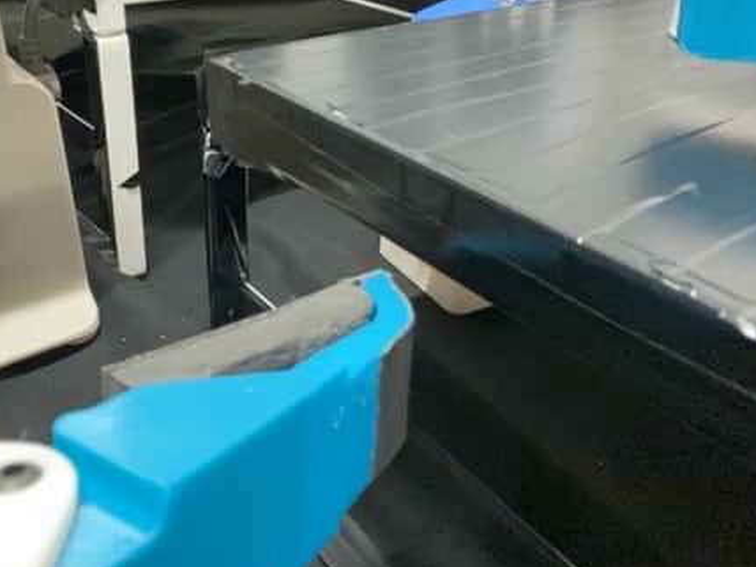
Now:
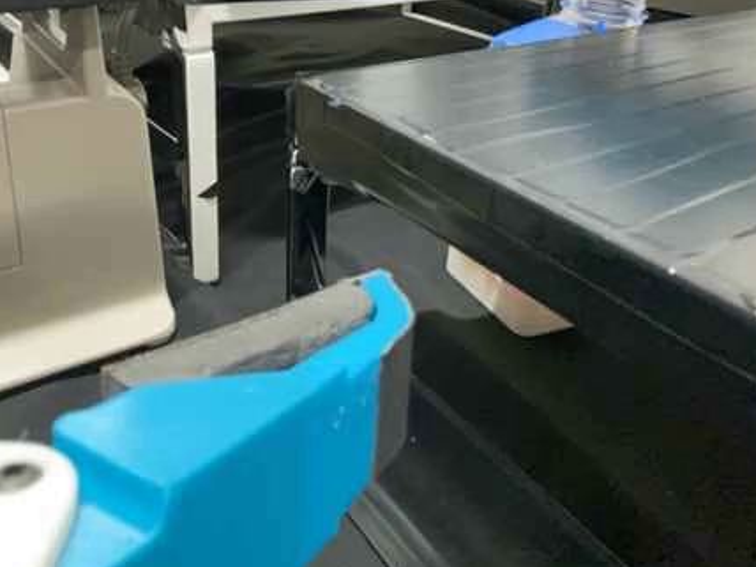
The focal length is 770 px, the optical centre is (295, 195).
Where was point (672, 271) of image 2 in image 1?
[580, 241]
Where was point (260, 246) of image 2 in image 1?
[190, 236]
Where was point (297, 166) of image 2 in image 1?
[211, 150]
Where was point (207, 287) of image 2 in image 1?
[133, 280]
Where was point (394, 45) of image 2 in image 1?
[326, 27]
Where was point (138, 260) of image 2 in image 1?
[57, 255]
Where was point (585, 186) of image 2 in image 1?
[497, 158]
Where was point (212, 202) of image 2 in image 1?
[135, 192]
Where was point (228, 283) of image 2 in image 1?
[157, 276]
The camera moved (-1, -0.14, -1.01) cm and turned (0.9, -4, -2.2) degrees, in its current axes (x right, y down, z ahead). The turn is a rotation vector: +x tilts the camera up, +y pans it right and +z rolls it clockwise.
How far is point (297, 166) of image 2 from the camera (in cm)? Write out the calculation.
In image 1: (211, 150)
Lens distortion: small
Without the rotation = (211, 150) rotated by (-0.9, 4, 2.2) degrees = (267, 160)
Shift in x = 267 - 297 = -30 px
Pixels from centre = 267 - 295 = -28 px
Depth = (focal length * move right - pixels from centre * move ahead) / shift = (770 * (-1) - (-28) * (-1.01)) / (-30) = (-770 - 28.28) / (-30) = -798.28 / (-30) = 26.6 cm
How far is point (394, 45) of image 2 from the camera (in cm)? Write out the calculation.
In image 1: (326, 27)
Lens distortion: small
Without the rotation = (326, 27) rotated by (-0.9, 4, 2.2) degrees = (386, 41)
Shift in x = 386 - 394 = -8 px, too small to triangulate
Estimated depth ~ 87.2 cm
